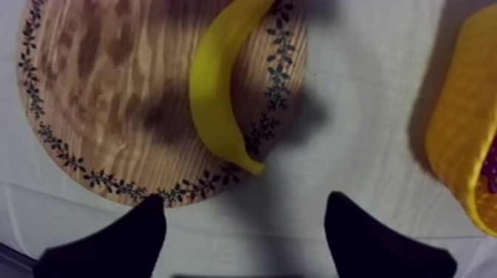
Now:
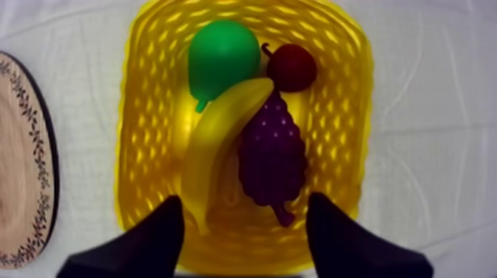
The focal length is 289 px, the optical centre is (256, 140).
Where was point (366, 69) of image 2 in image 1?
out of view
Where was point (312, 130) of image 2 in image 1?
out of view
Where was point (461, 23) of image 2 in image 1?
out of view
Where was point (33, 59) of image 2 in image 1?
out of view
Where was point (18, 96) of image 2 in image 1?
out of view
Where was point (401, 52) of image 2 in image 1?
out of view
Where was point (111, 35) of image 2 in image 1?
out of view
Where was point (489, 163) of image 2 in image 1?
out of view
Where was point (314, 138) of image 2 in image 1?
out of view
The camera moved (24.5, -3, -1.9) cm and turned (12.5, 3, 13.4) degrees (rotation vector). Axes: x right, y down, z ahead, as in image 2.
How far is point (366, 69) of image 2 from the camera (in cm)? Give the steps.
Match in image 1: out of view, so can't triangulate
Estimated depth ≈ 19.8 cm
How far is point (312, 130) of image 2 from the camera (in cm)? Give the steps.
Match in image 1: out of view, so can't triangulate
Estimated depth ≈ 28.1 cm
